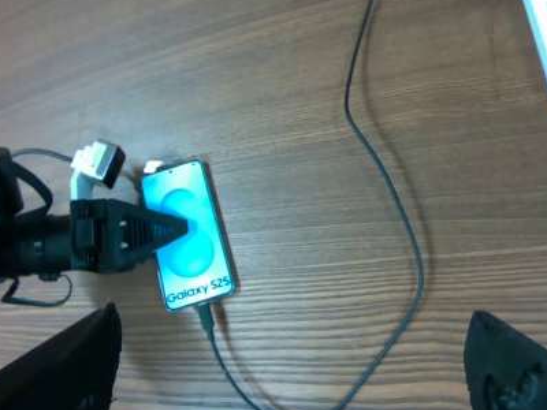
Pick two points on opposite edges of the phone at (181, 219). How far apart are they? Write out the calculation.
True size: about 14.2 cm
Endpoints: (169, 168), (202, 301)
Size in the image = sqrt((202 - 169)^2 + (301 - 168)^2) = 137 px
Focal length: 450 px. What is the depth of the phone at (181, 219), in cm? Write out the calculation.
Depth = focal length * true size / size in the image = 450 * 14.2 / 137 = 46.6 cm
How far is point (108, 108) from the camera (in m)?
0.55
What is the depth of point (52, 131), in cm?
57.3
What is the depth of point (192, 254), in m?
0.45
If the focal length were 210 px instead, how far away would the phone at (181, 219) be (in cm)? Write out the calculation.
Depth = focal length * true size / size in the image = 210 * 14.2 / 137 = 21.8 cm
